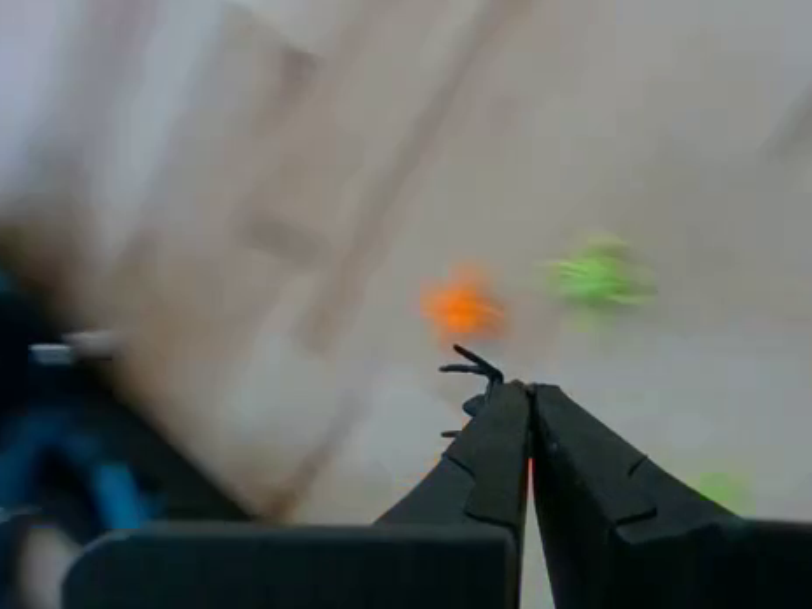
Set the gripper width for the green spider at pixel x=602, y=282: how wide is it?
Width-wise, the green spider at pixel x=602, y=282 comes in at 2.7cm.
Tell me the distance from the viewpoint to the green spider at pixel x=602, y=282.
The camera is separated from the green spider at pixel x=602, y=282 by 18.8cm.
